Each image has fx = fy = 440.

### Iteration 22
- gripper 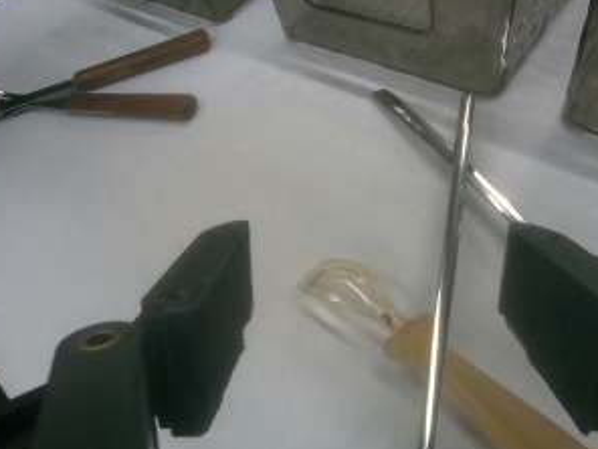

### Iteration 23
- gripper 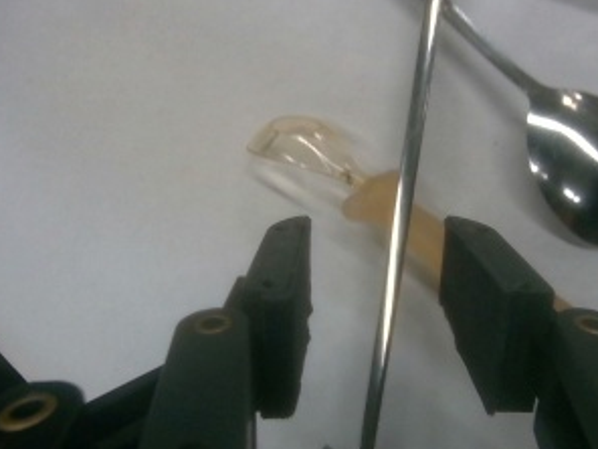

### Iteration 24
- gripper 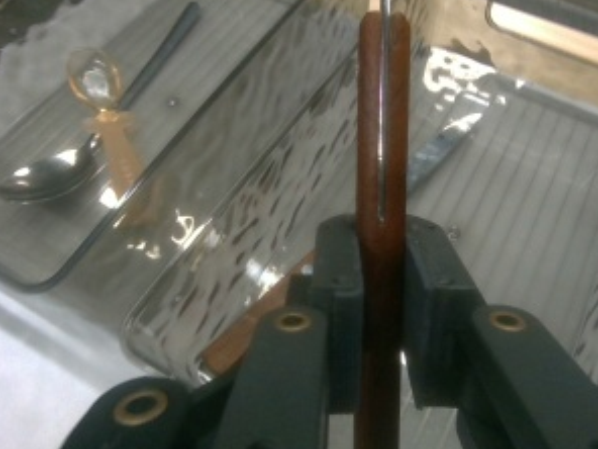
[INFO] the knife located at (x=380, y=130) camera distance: 82mm
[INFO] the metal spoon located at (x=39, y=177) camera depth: 235mm
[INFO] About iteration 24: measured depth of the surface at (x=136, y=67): 296mm
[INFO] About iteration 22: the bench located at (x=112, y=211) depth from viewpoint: 247mm
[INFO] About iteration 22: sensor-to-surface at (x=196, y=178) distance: 243mm
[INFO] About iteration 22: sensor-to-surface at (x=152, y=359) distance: 69mm
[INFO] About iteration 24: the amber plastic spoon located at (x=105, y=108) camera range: 274mm
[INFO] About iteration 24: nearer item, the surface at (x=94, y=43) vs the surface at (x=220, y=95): The surface at (x=220, y=95)
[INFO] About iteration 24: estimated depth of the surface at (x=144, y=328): 142mm
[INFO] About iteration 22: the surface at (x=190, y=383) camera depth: 71mm
